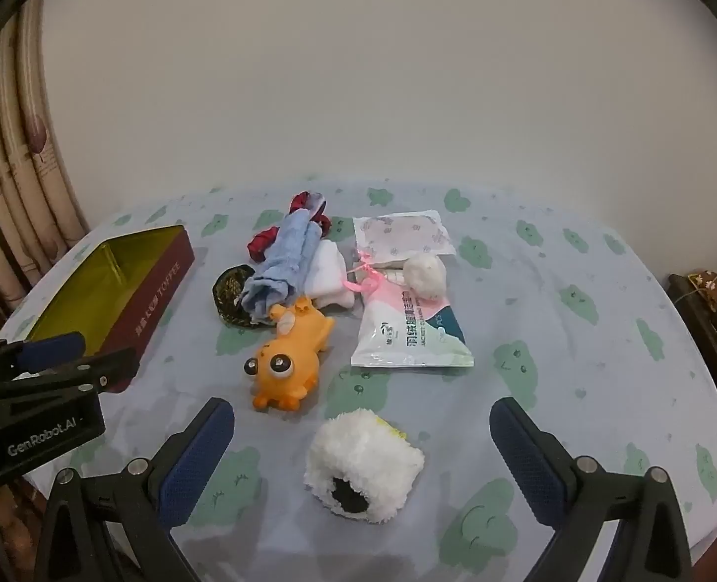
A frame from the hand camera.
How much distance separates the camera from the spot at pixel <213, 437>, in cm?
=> approximately 8.4 centimeters
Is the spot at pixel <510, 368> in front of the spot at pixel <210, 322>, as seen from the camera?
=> yep
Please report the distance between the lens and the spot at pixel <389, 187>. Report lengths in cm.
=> approximately 51.7 centimeters
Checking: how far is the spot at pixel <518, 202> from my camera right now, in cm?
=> approximately 48.4 centimeters
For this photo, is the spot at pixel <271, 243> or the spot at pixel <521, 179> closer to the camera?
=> the spot at pixel <271, 243>
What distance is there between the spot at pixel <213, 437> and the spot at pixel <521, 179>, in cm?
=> approximately 60.7 centimeters
